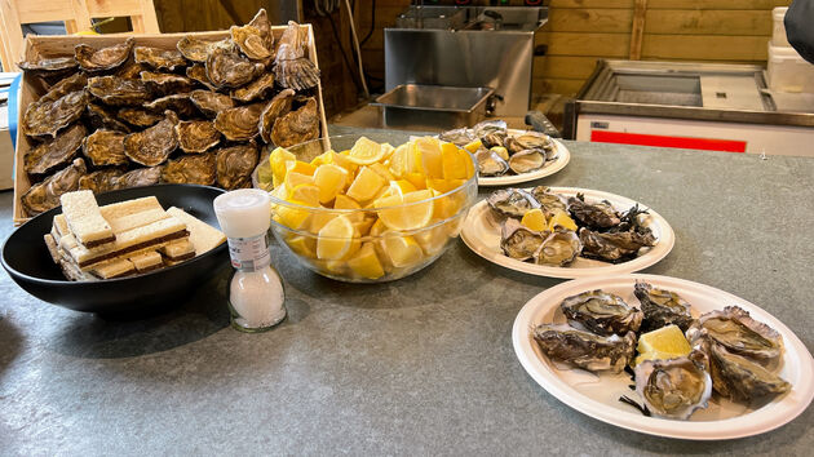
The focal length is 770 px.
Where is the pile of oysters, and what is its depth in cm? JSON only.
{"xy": [167, 112], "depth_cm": 103.1}
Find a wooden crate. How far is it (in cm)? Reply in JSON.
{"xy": [109, 40], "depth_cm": 108.9}
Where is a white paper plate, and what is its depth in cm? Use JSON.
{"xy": [580, 267], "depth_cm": 88.8}
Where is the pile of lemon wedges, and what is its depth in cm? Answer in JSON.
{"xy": [370, 204], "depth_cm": 85.4}
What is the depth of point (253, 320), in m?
0.80
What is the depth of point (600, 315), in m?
0.77
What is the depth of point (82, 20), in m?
1.42
